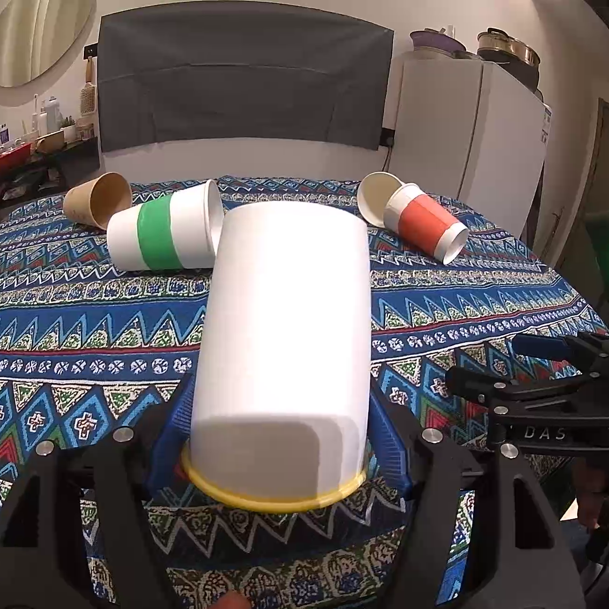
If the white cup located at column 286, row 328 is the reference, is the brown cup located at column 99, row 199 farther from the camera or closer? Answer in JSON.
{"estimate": "farther"}

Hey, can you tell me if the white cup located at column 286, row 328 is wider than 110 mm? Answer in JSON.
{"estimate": false}

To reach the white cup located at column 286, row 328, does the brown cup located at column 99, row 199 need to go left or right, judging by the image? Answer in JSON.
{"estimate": "right"}

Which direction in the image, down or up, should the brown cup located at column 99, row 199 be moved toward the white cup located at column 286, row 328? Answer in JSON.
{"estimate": "down"}

